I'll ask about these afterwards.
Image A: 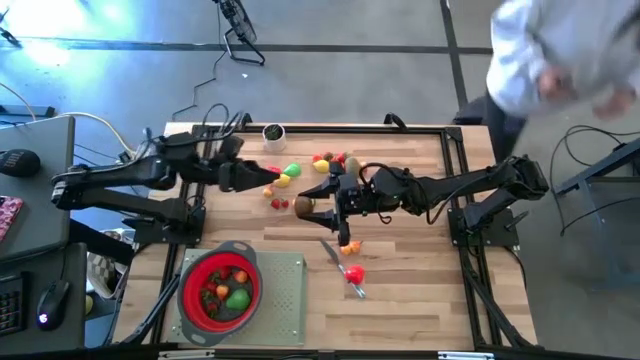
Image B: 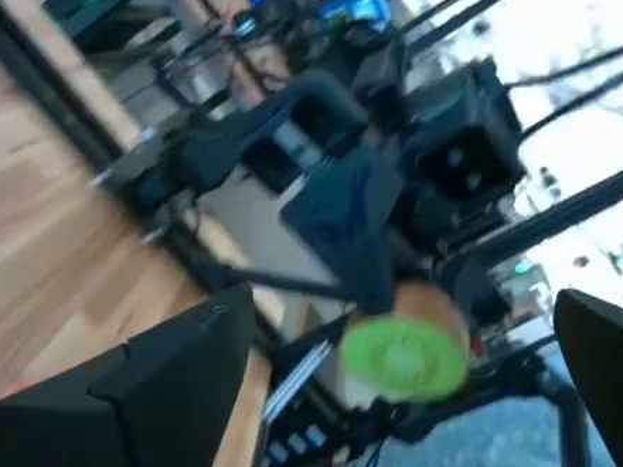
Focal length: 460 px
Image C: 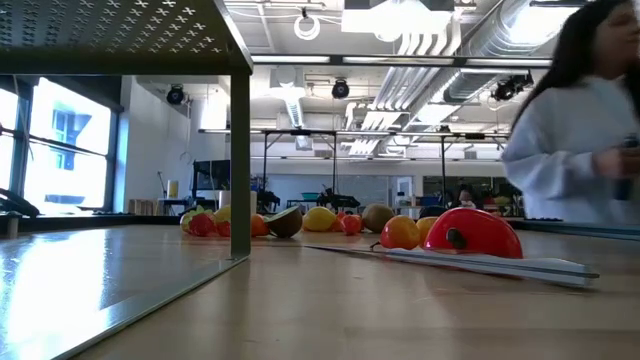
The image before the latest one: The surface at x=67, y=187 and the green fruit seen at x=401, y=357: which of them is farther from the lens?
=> surface at x=67, y=187
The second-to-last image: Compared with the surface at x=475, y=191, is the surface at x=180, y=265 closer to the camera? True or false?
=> false
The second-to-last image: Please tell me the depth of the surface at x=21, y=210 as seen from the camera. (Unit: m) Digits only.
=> 0.540
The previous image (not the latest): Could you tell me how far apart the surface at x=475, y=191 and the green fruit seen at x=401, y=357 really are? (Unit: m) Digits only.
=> 0.115
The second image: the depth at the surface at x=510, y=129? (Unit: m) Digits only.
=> 0.251
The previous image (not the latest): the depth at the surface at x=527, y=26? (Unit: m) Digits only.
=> 3.768
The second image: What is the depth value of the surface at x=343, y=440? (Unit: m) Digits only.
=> 0.883
